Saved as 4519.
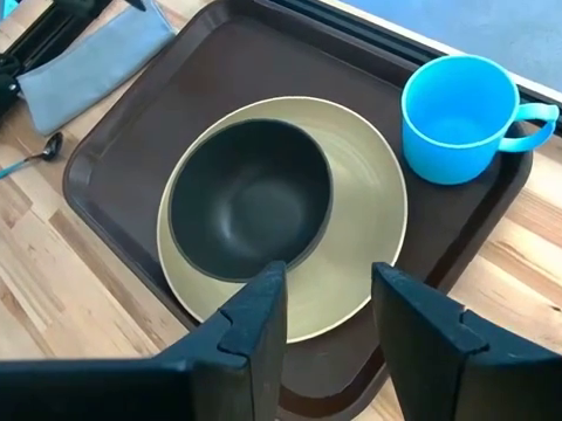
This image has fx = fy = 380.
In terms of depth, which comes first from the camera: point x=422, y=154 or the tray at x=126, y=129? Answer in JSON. {"estimate": "point x=422, y=154"}
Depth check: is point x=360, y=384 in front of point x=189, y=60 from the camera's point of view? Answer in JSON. {"estimate": true}
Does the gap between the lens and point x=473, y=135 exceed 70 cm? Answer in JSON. {"estimate": false}
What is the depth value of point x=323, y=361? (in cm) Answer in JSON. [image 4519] {"estimate_cm": 34.1}
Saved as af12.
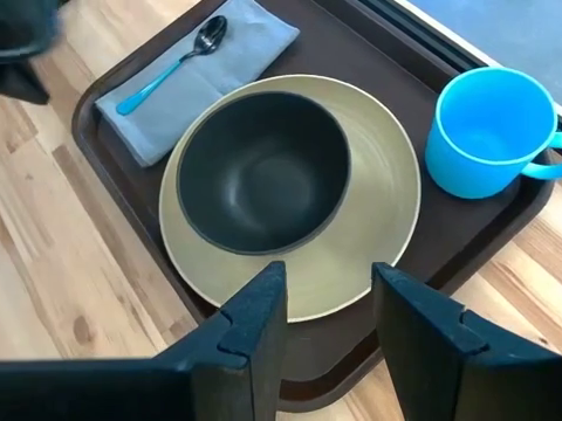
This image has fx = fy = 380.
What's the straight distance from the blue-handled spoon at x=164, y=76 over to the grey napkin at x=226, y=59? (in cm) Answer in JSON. {"estimate_cm": 7.9}
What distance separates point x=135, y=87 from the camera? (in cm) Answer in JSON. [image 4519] {"estimate_cm": 50.9}
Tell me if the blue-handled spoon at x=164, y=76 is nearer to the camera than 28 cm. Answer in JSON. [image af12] {"estimate": false}
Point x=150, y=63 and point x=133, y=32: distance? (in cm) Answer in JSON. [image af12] {"estimate_cm": 8.3}
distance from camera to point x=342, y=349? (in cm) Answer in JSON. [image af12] {"estimate_cm": 33.3}
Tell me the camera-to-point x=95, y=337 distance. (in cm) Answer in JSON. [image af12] {"estimate_cm": 39.2}
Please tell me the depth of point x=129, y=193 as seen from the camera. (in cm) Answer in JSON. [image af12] {"estimate_cm": 42.9}
